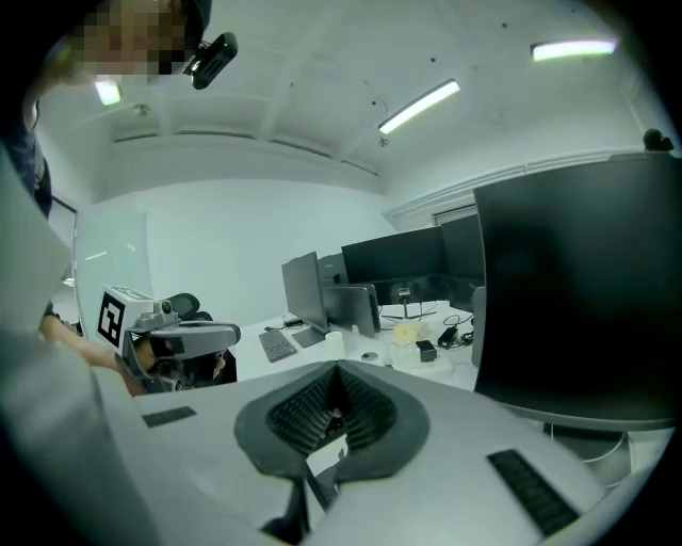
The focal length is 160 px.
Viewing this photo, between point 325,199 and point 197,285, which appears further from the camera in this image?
point 325,199

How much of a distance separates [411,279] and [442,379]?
489mm

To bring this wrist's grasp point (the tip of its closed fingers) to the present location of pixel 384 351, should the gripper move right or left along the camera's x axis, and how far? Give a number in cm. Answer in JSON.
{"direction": "right", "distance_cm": 17.9}

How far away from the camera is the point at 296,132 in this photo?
2170 mm

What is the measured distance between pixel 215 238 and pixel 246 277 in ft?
1.879

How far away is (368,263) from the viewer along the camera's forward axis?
852mm

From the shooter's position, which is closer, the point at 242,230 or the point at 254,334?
the point at 254,334

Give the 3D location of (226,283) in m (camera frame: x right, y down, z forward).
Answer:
(-1.225, 0.069, 1.519)

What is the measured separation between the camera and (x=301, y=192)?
2220 mm

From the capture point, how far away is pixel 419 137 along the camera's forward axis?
2.251 meters

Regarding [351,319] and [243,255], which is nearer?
[351,319]

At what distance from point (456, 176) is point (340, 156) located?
7.058ft

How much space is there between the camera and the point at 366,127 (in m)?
2.132

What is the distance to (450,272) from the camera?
599 mm

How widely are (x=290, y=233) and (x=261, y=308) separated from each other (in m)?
1.022

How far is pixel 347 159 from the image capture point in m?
2.948

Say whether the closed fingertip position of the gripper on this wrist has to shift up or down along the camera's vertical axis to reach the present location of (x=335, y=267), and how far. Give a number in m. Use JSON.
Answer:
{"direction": "up", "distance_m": 0.119}

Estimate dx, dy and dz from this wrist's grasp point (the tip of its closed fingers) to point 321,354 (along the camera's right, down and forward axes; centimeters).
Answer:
(-7.7, 28.5, 55.0)

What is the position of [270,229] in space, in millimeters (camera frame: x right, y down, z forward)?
(-881, -587, 1878)

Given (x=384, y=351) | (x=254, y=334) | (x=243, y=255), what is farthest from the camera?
(x=243, y=255)

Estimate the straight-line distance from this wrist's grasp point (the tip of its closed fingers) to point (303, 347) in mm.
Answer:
718

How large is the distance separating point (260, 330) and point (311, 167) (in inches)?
103.15

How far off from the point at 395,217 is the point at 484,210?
3738mm

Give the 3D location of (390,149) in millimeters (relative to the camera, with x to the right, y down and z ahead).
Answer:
(1024, -2603, 2722)

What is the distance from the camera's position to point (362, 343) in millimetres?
683

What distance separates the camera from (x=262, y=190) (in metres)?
1.883

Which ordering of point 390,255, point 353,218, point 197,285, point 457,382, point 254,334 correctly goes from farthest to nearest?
point 353,218, point 197,285, point 254,334, point 390,255, point 457,382
